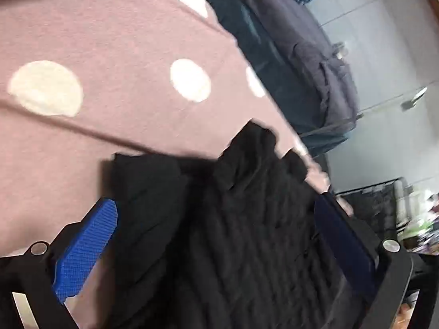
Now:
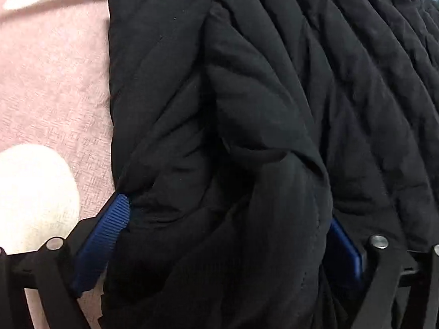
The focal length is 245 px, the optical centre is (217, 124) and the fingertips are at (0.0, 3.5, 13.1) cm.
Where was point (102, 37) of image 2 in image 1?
[96, 177]
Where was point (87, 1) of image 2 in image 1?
[88, 134]
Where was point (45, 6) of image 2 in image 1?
[51, 120]
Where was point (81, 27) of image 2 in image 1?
[82, 160]
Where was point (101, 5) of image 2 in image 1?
[98, 143]
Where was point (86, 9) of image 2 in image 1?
[86, 142]
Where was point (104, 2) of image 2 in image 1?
[101, 142]
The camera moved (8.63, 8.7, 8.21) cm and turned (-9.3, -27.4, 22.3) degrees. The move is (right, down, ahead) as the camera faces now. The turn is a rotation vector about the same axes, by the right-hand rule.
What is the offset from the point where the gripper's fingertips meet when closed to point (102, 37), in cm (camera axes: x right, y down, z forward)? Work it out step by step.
In image 1: (96, 177)
Lens distortion: large, but it has little effect on this depth
Without the rotation = (96, 177) rotated by (9.3, 27.4, -22.3) degrees = (239, 150)
Shift in x = 239 − 102 = 137 px
Pixels from centre = 239 − 217 = 22 px
Depth = (focal length × move right − pixels from centre × move ahead) / shift = (245 × 8.63 − 22 × 8.21) / 137 = (2114.35 − 180.62) / 137 = 1933.73 / 137 = 14.1 cm
Right of the camera ≈ -7.5 cm
Down from the camera ≈ -5.7 cm
From the fingertips = (right, down, depth) − fingertips = (-7.5, -5.7, 14.1) − (0.0, 3.5, 13.1) = (-7.5, -9.2, 1.0) cm
Between the fingers? no
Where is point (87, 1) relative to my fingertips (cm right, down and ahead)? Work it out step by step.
In image 1: (88, 134)
Lens distortion: too large to triangulate
Estimated depth ≈ 14.7 cm
Right of the camera ≈ -9.6 cm
Down from the camera ≈ -9.2 cm
From the fingertips = (right, down, depth) − fingertips = (-9.6, -9.2, 14.7) − (0.0, 3.5, 13.1) = (-9.6, -12.7, 1.6) cm
Between the fingers? no
